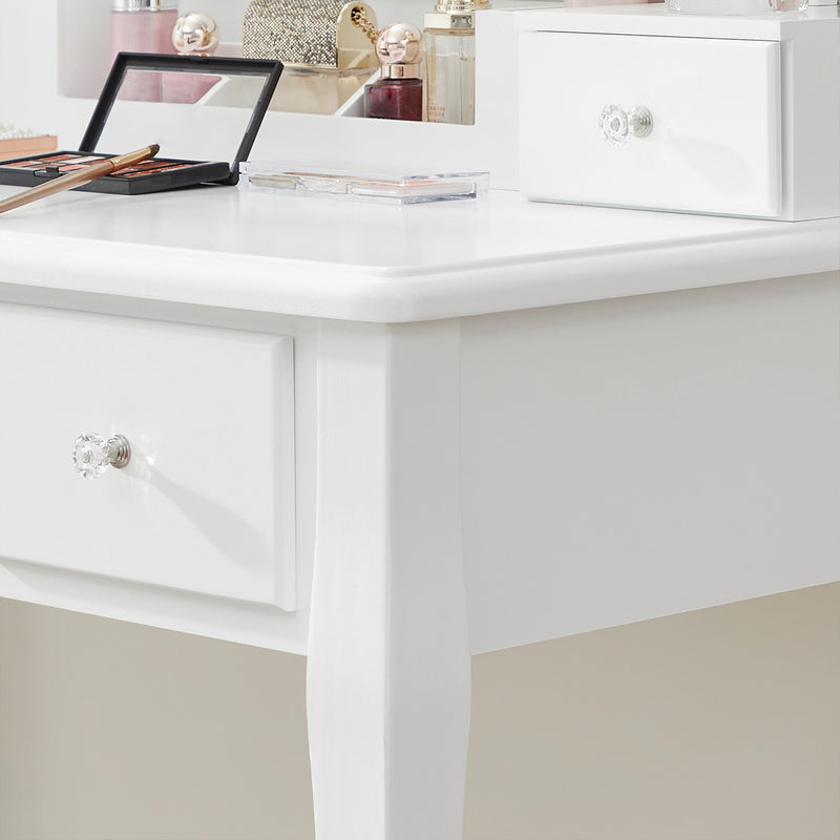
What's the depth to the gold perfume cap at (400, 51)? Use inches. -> 59.4
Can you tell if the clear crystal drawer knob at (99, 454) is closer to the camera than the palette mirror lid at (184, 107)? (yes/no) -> yes
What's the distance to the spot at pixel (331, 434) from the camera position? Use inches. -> 47.0
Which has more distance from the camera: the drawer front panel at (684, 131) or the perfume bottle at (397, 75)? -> perfume bottle
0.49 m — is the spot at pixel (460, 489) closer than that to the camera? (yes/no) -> no
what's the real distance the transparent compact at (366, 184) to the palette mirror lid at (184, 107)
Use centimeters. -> 22.9
